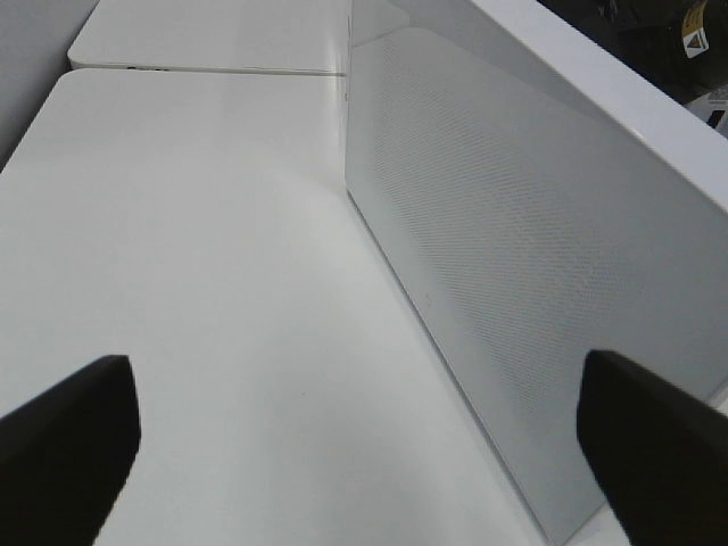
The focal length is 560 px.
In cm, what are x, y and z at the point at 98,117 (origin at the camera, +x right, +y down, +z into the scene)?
(-28.4, -14.1, 61.1)

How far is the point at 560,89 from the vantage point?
0.220 m

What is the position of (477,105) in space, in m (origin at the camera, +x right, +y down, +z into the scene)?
(0.057, -0.071, 0.278)

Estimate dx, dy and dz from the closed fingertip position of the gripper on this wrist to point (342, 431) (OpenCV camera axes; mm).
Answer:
(-13, 91, 257)

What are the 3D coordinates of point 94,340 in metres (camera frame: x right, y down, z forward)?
(-0.198, 0.069, 0.420)

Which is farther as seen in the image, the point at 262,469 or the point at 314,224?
the point at 314,224

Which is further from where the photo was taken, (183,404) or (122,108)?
(122,108)

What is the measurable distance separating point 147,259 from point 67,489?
405mm

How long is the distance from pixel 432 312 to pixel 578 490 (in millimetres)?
156

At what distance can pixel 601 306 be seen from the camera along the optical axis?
0.231 metres

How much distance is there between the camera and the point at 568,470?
0.961 ft

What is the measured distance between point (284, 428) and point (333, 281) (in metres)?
0.131

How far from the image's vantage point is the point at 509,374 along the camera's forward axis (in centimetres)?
32.5

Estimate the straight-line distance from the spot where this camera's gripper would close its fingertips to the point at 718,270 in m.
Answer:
0.125

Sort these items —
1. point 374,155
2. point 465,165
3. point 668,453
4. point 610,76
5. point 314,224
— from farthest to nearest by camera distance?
point 314,224
point 374,155
point 465,165
point 610,76
point 668,453

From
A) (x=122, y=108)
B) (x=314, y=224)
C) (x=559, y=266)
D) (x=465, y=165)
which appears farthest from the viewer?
(x=122, y=108)

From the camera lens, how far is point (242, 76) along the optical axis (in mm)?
677

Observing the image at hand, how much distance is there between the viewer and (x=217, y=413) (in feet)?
1.258

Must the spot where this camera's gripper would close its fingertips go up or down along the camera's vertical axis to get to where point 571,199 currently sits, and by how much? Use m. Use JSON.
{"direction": "up", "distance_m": 0.052}

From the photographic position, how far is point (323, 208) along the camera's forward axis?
524mm

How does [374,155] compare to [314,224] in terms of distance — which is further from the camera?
[314,224]

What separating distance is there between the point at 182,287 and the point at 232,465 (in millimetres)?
158

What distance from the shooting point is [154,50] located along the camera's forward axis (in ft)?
2.331

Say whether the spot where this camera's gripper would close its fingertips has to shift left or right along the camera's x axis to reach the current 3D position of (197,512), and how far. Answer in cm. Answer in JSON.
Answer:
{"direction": "left", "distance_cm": 9.9}

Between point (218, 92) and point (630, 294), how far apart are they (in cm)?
54.8

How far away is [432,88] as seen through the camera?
12.55 inches

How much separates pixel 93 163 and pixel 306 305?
0.279 m
